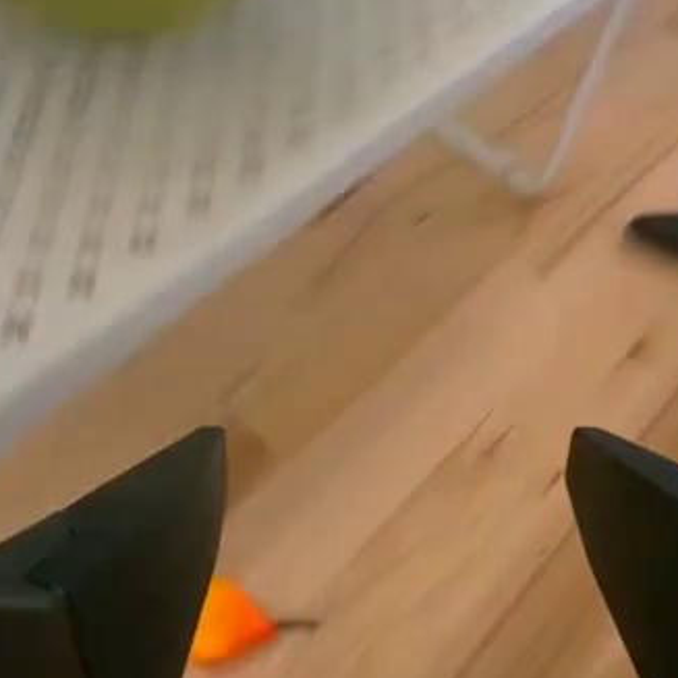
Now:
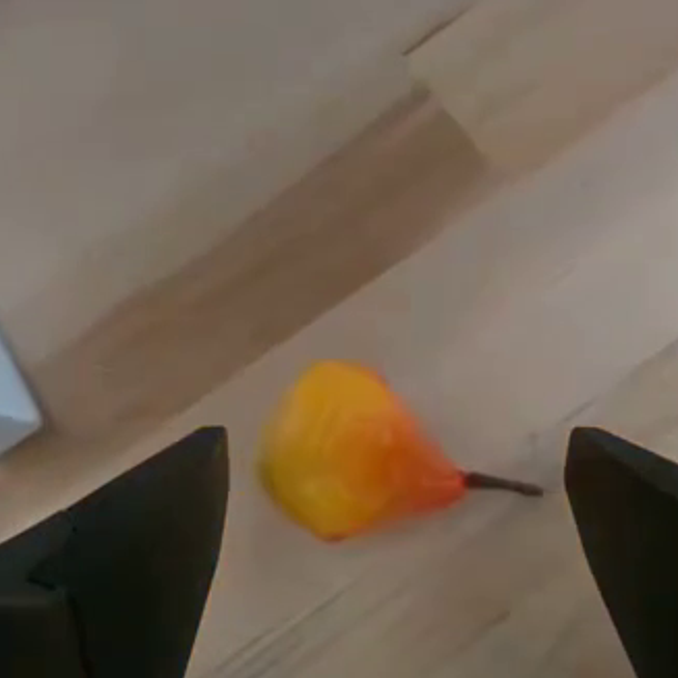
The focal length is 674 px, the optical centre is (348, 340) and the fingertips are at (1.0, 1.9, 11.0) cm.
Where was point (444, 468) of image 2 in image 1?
[265, 619]
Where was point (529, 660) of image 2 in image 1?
out of view
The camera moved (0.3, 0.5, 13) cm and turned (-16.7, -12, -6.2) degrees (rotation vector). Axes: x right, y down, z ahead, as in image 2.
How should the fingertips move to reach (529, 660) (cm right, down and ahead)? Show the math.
Same point in image 1: out of view, so can't triangulate
Depth by eye: about 11.8 cm
Right of the camera = (x - centre x) * depth / focal length = (529 - 348) * 11.8 / 674 = 3.2 cm
Down from the camera = (y - centre y) * depth / focal length = (660 - 340) * 11.8 / 674 = 5.6 cm
From the fingertips = (right, down, depth) - fingertips = (3.2, 5.6, 11.8) - (1.0, 1.9, 11.0) = (2.2, 3.7, 0.8) cm
If I closed now, would that point be between the fingertips? no
